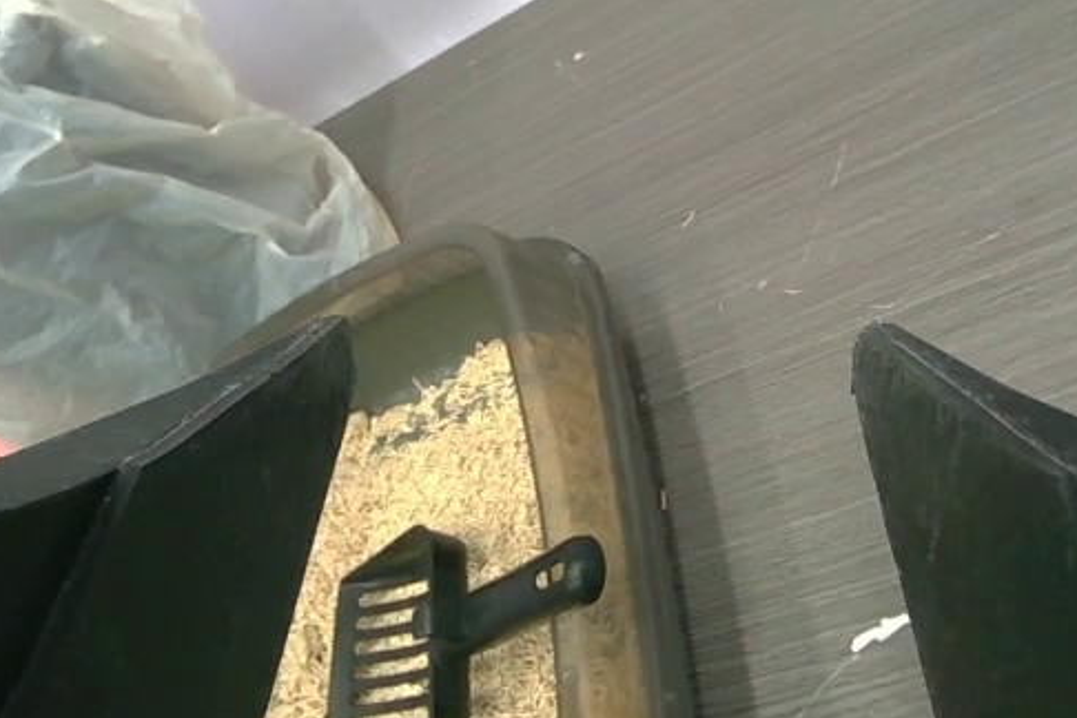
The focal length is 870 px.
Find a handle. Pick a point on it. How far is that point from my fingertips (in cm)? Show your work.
Where the fingertips would meet: at (600, 340), depth ~ 14.9 cm
Handle: at (563, 579), depth ~ 29.2 cm
Forward = object depth - fingertip depth = 29.2 - 14.9 = 14.3 cm
Right of the fingertips ~ -1.4 cm
Down from the fingertips ~ 9.8 cm
Distance = sqrt(forward**2 + right**2 + down**2) = sqrt(14.3**2 + (-1.4)**2 + 9.8**2) = 17.4 cm
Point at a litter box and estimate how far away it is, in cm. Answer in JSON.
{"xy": [455, 291], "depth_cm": 50.1}
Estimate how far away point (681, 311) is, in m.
0.47
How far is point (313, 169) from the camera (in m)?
0.66
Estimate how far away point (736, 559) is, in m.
0.38
